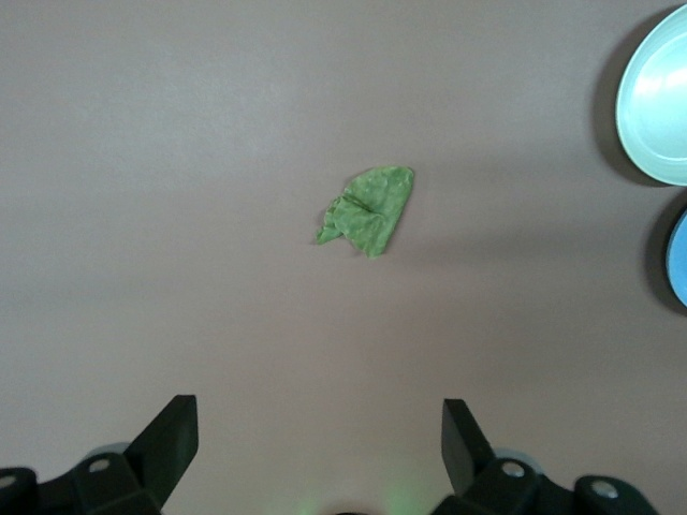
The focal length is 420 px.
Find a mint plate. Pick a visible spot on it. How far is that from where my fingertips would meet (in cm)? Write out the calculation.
Where the fingertips would meet: pixel (320, 419), depth ≈ 16.4 cm
Mint plate: pixel (654, 107), depth ≈ 47.3 cm
Forward = object depth − fingertip depth = 47.3 − 16.4 = 30.9 cm
Right of the fingertips ≈ 36.3 cm
Down from the fingertips ≈ -23.9 cm
Total distance = √(forward² + right² + down²) = √(30.9² + 36.3² + (-23.9)²) = 53.3 cm
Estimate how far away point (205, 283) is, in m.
0.56
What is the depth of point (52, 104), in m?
0.49
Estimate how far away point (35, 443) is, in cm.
63.6
